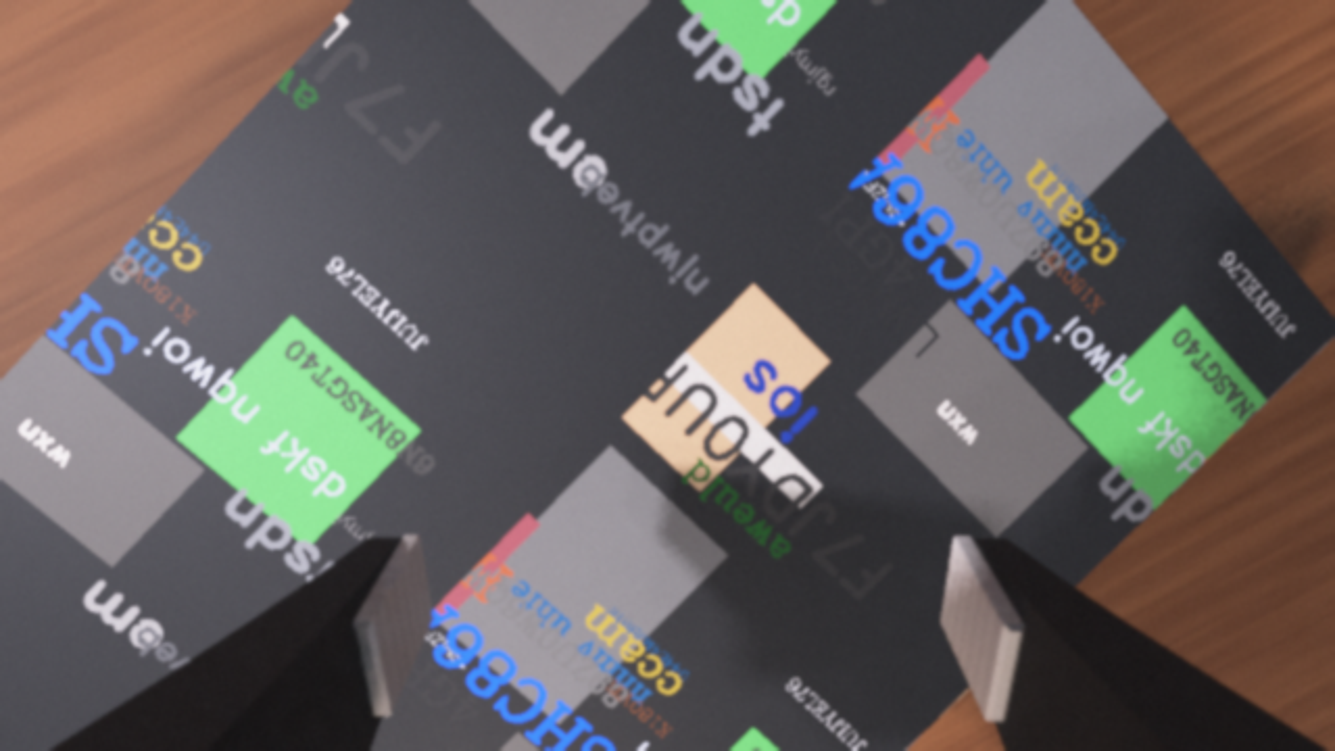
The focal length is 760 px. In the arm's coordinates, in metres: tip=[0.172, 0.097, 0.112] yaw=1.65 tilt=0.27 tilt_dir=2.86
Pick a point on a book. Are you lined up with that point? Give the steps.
Book: pixel (639, 364)
Where the gripper would land: (660, 474)
Gap right in the picture ≈ -0.003 m
Gap up in the picture ≈ 0.019 m
Picture right, in the arm's axes = (cos(yaw), sin(yaw)) = (cos(1.65), sin(1.65)) = (-0.079, 0.997)
Picture up, in the arm's axes = (-sin(yaw), cos(yaw)) = (-0.997, -0.079)
Move = gap right × picture right + gap up × picture up = -0.003 × (-0.079, 0.997) + 0.019 × (-0.997, -0.079) = (-0.019, -0.004) m
Target = tip + move = (0.172, 0.097) + (-0.019, -0.004) = (0.153, 0.093) m
Distance to move = √((-0.019)² + (-0.004)²) = 0.019 m
Lined up (within 0.02 m)? 0.019 < 0.02, so yes
